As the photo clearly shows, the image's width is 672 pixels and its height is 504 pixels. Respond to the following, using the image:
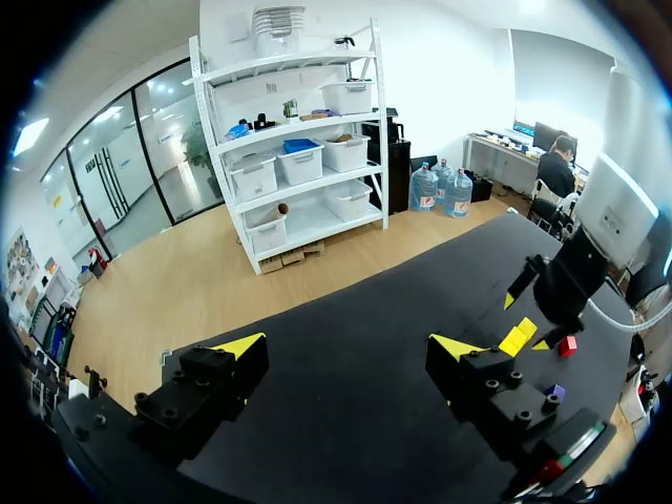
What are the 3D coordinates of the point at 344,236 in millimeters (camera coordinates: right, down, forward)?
(-10, -161, 1785)

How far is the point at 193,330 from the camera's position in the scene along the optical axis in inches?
45.22

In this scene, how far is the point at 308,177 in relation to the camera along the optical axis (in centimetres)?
133.3

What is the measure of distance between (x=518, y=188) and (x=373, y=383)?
298.0 centimetres

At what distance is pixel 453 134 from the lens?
6.542 feet

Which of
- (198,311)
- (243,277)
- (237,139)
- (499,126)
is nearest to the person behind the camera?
(237,139)

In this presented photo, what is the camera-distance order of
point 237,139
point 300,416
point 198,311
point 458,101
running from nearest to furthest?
1. point 300,416
2. point 237,139
3. point 198,311
4. point 458,101

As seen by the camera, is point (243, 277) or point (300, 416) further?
point (243, 277)

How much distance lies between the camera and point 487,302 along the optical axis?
38.7 cm

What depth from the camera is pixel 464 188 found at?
168.4 cm

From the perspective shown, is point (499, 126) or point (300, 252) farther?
point (499, 126)

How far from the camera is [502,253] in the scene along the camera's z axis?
49.4 centimetres

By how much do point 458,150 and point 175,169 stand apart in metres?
3.427

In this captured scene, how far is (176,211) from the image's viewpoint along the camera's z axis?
2.251m

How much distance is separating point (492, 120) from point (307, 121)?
8.056ft

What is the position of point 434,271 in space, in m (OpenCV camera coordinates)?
(0.199, 0.033, 0.472)

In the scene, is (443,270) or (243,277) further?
(243,277)

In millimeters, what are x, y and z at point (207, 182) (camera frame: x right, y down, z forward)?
(-1773, -953, 2310)

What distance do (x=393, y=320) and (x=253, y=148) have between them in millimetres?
1546

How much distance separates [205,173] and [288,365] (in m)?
2.820

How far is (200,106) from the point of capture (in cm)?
76.7

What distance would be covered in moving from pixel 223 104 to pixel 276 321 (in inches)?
61.75

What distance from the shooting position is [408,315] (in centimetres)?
39.4
